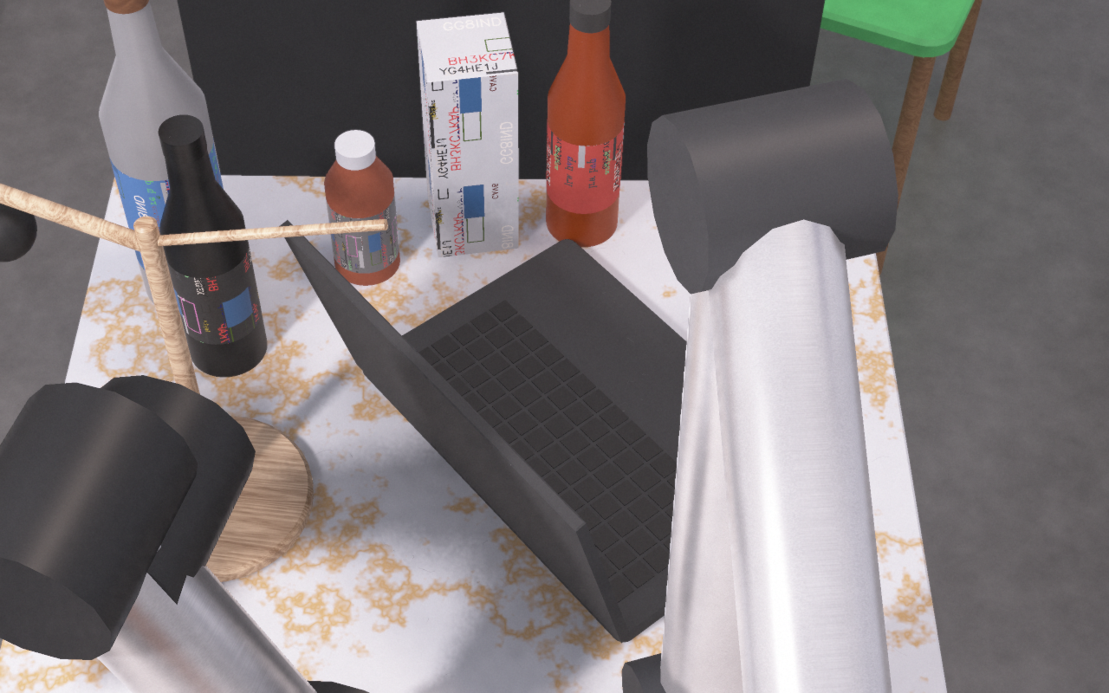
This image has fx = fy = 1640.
The laptop at 554,404 to the bottle at 362,199, how far?
[A] 0.10 m [B] 0.07 m [C] 0.15 m [D] 0.21 m
Answer:
[D]
Can you tell me which is farther away, the surface at 738,439 or the laptop at 554,404?
[A] the laptop at 554,404 [B] the surface at 738,439
Answer:
[A]
Which is the more distant of the surface at 372,690 and the surface at 629,315?
[A] the surface at 372,690 [B] the surface at 629,315
Answer:
[B]
Compute the depth of the box at 470,132 in camera coordinates.
[A] 1.24 m [B] 0.60 m
Answer:
[A]
How much distance separates the camera from the surface at 600,114?
[A] 1.24 m [B] 2.15 m [C] 0.72 m
Answer:
[A]
At what distance from the camera does the bottle at 362,199 appear?
[A] 2.39 m [B] 8.67 m [C] 1.25 m [D] 4.55 m
Answer:
[C]
In terms of distance from the camera, does the surface at 542,512 exceed the surface at 627,324?
[A] No [B] Yes
Answer:
[A]
